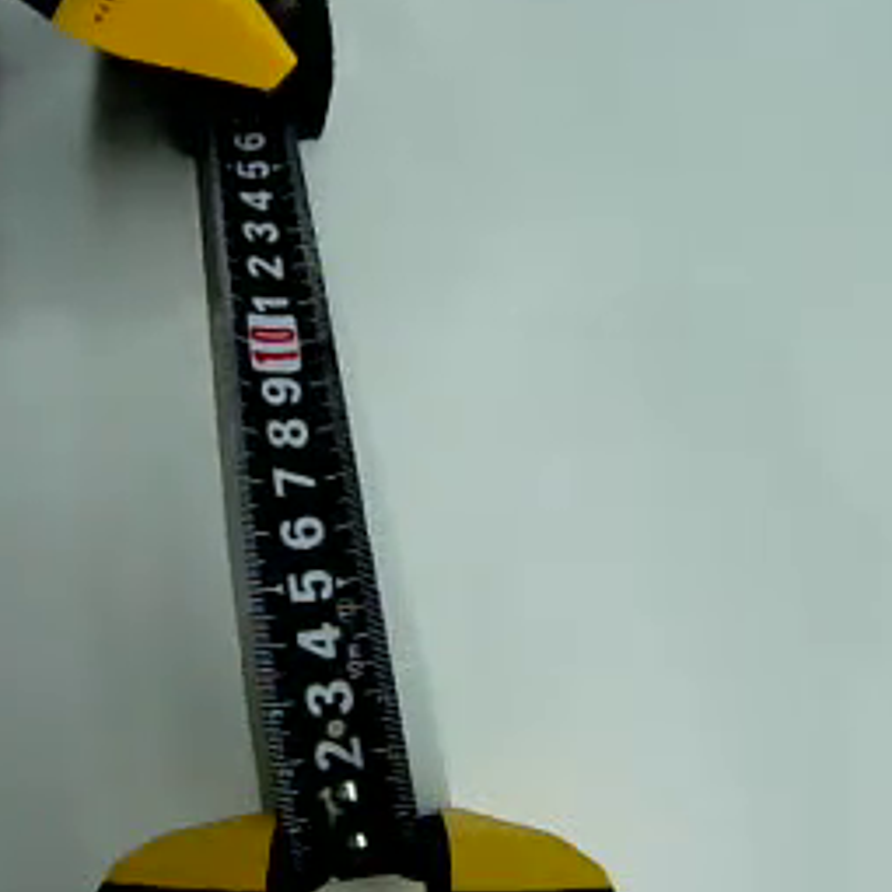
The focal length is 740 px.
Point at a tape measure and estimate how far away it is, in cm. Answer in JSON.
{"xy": [320, 655], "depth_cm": 11.4}
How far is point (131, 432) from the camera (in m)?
0.153
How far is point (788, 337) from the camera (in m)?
0.158
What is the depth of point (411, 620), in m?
0.139
